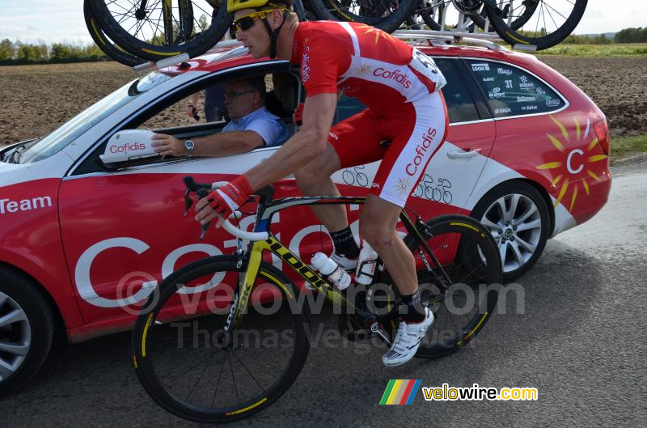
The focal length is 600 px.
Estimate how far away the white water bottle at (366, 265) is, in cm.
318.2
